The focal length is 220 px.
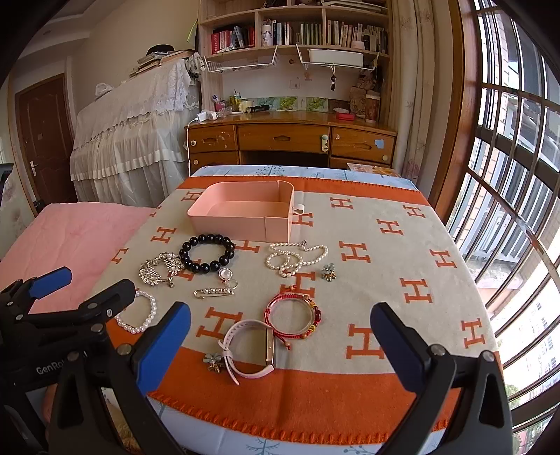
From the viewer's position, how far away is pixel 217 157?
1.157 meters

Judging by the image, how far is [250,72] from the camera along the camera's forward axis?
3.920ft

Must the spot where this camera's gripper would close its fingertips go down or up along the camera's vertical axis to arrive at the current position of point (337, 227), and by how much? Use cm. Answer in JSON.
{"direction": "up", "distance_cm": 6.2}

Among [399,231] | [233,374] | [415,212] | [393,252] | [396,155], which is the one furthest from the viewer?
[396,155]

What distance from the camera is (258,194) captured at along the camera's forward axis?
43.6cm

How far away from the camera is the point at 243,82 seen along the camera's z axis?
1256 mm

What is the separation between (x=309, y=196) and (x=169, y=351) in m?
0.425

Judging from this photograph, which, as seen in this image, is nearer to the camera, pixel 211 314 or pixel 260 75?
pixel 211 314

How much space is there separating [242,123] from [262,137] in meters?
0.135

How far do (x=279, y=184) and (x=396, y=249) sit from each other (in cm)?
25.3

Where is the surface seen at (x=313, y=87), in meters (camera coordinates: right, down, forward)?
(0.229, -1.090, 1.222)

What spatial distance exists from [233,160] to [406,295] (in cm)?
114.5

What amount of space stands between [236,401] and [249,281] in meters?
0.160

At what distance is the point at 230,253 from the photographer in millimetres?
316

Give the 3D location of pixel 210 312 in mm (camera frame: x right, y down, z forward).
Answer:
(-88, 90, 249)

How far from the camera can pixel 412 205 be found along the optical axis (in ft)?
1.421

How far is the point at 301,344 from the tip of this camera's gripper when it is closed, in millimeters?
118

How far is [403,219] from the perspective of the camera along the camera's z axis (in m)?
0.392

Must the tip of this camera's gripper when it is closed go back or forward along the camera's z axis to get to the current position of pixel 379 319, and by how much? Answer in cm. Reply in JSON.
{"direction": "back", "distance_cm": 3.4}

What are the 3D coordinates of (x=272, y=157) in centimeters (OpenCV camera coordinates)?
(-4.8, -46.1, 111.6)

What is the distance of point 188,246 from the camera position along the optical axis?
33.3 cm

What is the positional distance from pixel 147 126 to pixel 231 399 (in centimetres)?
145.2

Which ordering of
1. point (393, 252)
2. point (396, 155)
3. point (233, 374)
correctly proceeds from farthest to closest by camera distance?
point (396, 155)
point (393, 252)
point (233, 374)

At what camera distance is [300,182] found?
0.515 meters

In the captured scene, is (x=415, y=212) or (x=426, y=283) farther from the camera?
(x=415, y=212)

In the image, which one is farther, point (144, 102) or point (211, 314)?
point (144, 102)

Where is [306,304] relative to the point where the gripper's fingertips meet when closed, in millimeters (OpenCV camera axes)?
(30, 42, 126)
